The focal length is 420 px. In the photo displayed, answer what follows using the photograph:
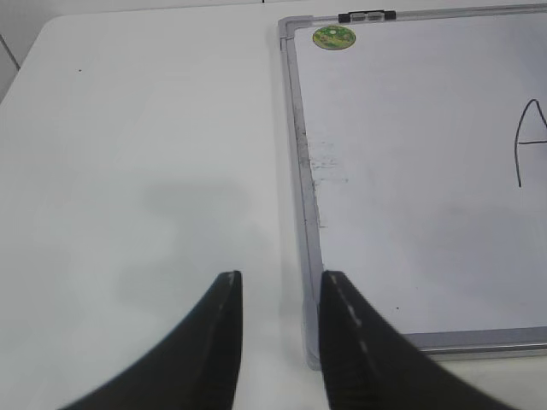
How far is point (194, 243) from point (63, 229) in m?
0.121

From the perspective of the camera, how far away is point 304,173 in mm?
407

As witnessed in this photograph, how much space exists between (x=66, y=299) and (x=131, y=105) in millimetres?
238

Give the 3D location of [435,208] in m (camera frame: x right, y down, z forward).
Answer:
(0.143, 0.016, 0.374)

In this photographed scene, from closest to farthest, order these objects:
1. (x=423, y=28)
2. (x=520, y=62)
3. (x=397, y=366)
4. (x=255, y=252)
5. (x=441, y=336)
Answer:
(x=397, y=366), (x=441, y=336), (x=255, y=252), (x=520, y=62), (x=423, y=28)

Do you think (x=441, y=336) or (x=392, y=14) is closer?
(x=441, y=336)

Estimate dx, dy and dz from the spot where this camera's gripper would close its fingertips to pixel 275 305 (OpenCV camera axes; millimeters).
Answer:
(-1, 57, 206)

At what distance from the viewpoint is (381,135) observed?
0.434 m

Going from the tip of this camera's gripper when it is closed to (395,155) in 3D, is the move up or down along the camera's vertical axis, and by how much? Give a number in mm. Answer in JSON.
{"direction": "up", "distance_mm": 66}

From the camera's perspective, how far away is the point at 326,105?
46.7 cm

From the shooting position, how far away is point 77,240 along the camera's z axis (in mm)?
373

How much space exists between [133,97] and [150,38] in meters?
0.127

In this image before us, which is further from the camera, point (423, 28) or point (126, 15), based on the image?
point (126, 15)

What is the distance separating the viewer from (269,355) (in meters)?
0.303

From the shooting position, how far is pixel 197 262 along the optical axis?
35.3 cm

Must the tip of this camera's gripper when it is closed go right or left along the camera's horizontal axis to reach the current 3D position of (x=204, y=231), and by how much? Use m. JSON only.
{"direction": "left", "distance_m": 0.063}

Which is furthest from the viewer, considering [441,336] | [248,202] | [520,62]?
[520,62]

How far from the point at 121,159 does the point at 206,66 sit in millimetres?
172

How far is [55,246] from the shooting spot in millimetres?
369

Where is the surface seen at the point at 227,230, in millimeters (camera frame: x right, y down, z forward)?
(-41, 35, 372)

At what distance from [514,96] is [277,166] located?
27.2cm

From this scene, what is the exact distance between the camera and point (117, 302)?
33.4 centimetres

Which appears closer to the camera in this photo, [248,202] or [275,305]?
[275,305]

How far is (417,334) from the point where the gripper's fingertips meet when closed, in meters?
0.224

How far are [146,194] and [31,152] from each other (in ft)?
0.476

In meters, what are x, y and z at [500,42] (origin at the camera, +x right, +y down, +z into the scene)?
(0.278, -0.182, 0.521)

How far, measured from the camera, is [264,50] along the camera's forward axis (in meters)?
0.543
